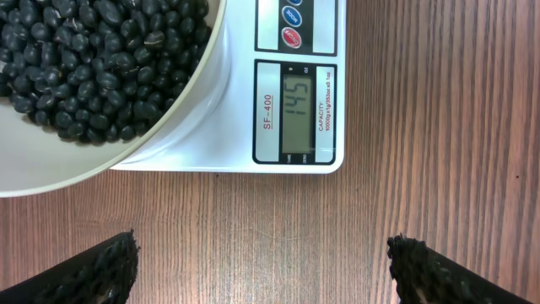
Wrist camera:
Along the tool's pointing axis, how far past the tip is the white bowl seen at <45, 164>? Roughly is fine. 4 centimeters
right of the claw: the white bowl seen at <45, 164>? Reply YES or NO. NO
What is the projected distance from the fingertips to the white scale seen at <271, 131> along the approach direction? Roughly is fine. 10 centimeters
